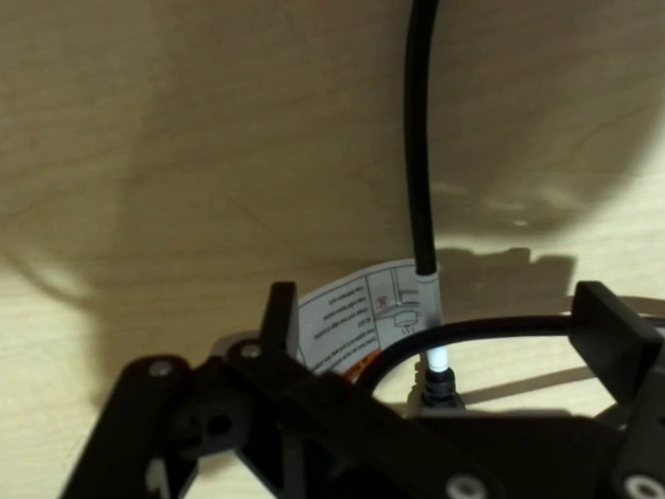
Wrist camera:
How far back from the lens is the white printed tag near (350, 322) (centimeters)? Answer: About 20.6 centimeters
Estimate the distance from the camera to pixel (289, 264). Report lengths in centimeters. Answer: About 20.3 centimeters
Which is the more faraway one, pixel (470, 80) or pixel (445, 470)? Answer: Pixel (470, 80)
